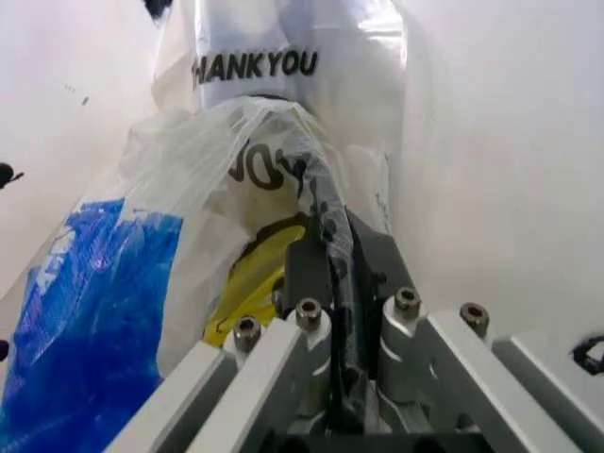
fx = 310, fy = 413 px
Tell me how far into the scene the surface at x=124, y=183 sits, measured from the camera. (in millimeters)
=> Around 124 mm.
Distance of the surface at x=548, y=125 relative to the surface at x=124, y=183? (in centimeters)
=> Around 38.6 cm.
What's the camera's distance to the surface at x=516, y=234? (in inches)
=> Around 14.2 in.
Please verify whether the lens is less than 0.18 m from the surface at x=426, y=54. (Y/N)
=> N.
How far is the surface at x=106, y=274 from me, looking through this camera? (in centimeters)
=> Around 10.8 cm.
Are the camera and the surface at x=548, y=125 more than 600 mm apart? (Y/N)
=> N.
